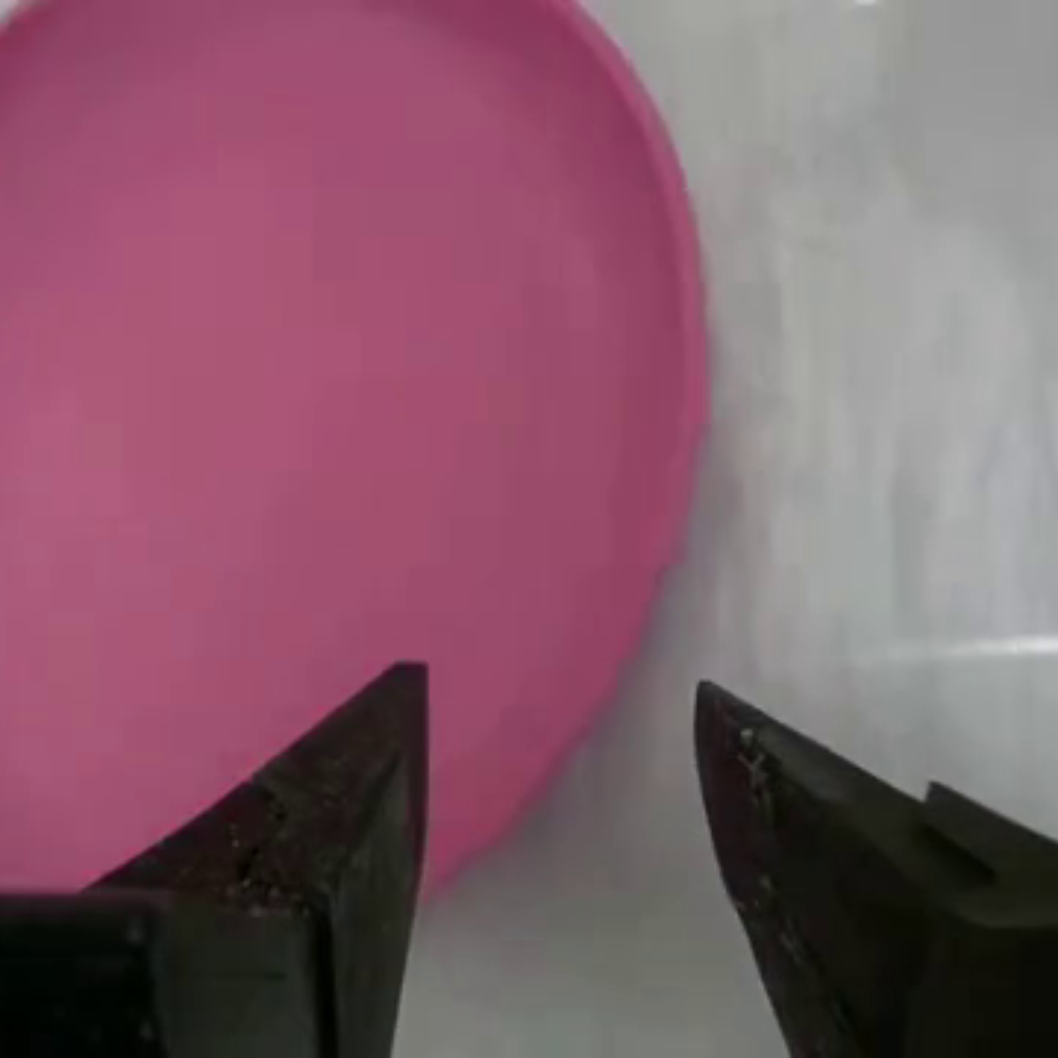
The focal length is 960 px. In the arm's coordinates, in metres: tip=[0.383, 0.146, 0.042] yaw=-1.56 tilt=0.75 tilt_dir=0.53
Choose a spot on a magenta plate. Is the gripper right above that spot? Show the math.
Magenta plate: at (186, 412)
Where the gripper would land: (648, 725)
Offset right in the image ≈ -0.089 m
Offset up in the image ≈ 0.065 m
Image right, in the arm's axes = (cos(yaw), sin(yaw)) = (cos(-1.56), sin(-1.56)) = (0.011, -1.000)
Image up, in the arm's axes = (-sin(yaw), cos(yaw)) = (1.000, 0.011)
Move = offset right × image right + offset up × image up = -0.089 × (0.011, -1.000) + 0.065 × (1.000, 0.011) = (0.064, 0.090) m
New position = tip + move = (0.383, 0.146) + (0.064, 0.090) = (0.447, 0.236) m
Distance to move = √(0.064² + 0.090²) = 0.110 m
Lined up (within 0.02 m)? 0.110 ≥ 0.02, so no
